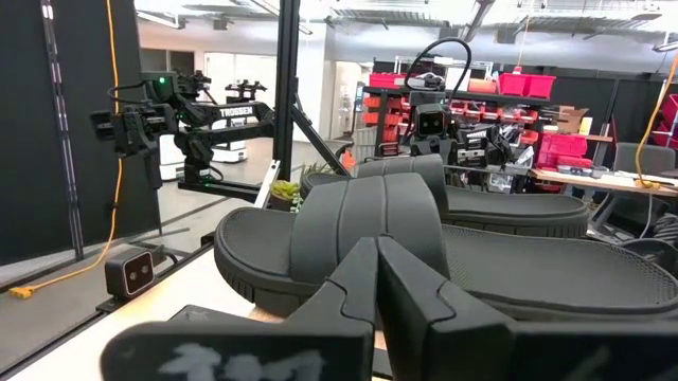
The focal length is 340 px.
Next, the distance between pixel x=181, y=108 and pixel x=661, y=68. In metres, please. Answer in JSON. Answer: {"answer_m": 5.37}
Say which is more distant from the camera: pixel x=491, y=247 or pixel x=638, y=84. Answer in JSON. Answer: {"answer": "pixel x=638, y=84"}
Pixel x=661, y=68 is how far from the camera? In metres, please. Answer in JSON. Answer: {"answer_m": 3.97}
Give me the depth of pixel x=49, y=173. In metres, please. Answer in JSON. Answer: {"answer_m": 1.81}
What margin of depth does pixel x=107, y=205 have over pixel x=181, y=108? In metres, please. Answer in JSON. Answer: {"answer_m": 1.33}
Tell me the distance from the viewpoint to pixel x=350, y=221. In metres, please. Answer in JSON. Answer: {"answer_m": 0.16}
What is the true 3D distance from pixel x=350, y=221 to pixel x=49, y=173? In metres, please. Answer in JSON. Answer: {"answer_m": 2.27}
